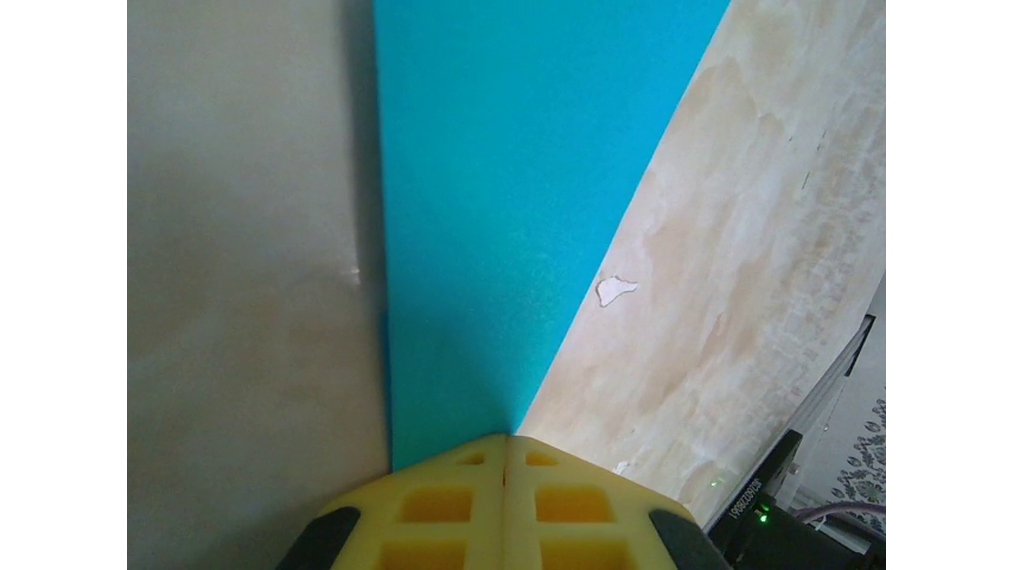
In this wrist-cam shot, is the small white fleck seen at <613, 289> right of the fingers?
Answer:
Yep
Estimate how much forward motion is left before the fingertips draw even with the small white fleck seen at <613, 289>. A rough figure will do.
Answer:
2 cm
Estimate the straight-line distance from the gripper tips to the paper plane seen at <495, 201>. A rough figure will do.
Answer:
5 cm
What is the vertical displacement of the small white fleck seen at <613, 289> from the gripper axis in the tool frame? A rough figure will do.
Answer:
Up: 3 cm
